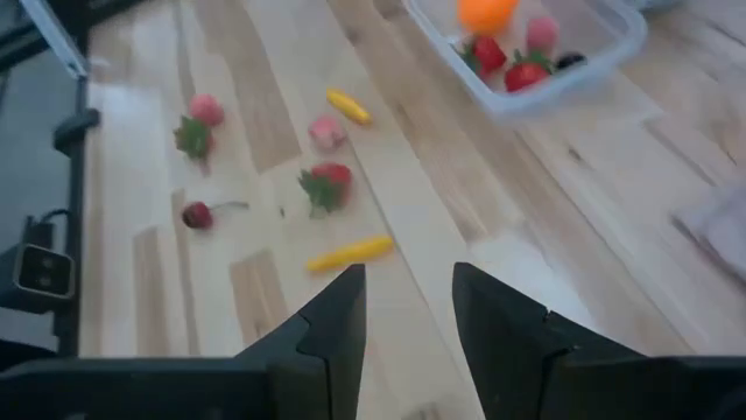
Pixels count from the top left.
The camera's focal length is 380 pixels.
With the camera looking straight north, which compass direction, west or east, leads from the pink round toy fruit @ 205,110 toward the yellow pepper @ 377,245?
east
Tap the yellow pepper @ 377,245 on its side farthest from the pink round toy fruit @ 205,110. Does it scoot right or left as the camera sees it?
left
